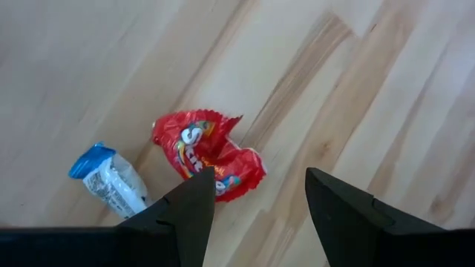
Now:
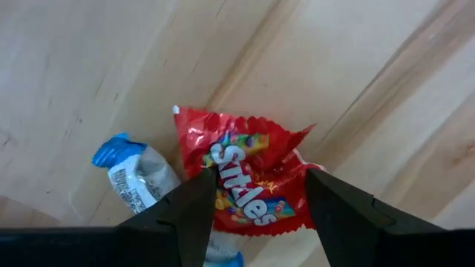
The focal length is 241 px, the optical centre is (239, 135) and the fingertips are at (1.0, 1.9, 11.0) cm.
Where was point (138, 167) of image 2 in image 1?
[111, 165]
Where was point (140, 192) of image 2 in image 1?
[115, 183]
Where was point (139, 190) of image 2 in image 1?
[114, 181]
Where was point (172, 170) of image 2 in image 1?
[134, 170]
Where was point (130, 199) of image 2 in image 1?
[105, 193]
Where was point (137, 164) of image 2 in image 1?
[110, 164]
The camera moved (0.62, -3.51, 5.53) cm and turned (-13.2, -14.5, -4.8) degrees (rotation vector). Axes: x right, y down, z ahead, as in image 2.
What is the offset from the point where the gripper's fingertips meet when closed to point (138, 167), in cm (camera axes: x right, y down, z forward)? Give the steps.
Match in image 1: (111, 165)
Lens distortion: small
With the camera's turn undone = (111, 165) rotated by (13.2, 14.5, 4.8) degrees = (182, 101)
Shift in y = 101 - 167 = -66 px
Pixels from centre = 101 - 135 = -34 px
Depth = (focal length * move down - pixels from centre * move ahead) / shift = (241 * (-3.51) - (-34) * 5.53) / (-66) = (-845.91 - (-188.02)) / (-66) = -657.89 / (-66) = 10.0 cm
Right of the camera = (x - centre x) * depth / focal length = (138 - 239) * 10.0 / 241 = -4.2 cm
Down from the camera = (y - centre y) * depth / focal length = (167 - 135) * 10.0 / 241 = 1.3 cm
From the fingertips = (right, down, depth) - fingertips = (-4.2, 1.3, 10.0) - (1.0, 1.9, 11.0) = (-5.2, -0.6, -1.0) cm
Is that point where the fingertips would close? no
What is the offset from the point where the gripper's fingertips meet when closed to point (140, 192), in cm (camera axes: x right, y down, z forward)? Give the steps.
Match in image 1: (115, 183)
Lens distortion: small
With the camera's turn undone = (115, 183) rotated by (13.2, 14.5, 4.8) degrees = (185, 118)
Shift in y = 118 - 192 = -74 px
Pixels from centre = 118 - 135 = -17 px
Depth = (focal length * move down - pixels from centre * move ahead) / shift = (241 * (-3.51) - (-17) * 5.53) / (-74) = (-845.91 - (-94.01)) / (-74) = -751.9 / (-74) = 10.2 cm
Right of the camera = (x - centre x) * depth / focal length = (140 - 239) * 10.2 / 241 = -4.2 cm
Down from the camera = (y - centre y) * depth / focal length = (192 - 135) * 10.2 / 241 = 2.4 cm
From the fingertips = (right, down, depth) - fingertips = (-4.2, 2.4, 10.2) - (1.0, 1.9, 11.0) = (-5.2, 0.5, -0.8) cm
Is that point where the fingertips would close? no
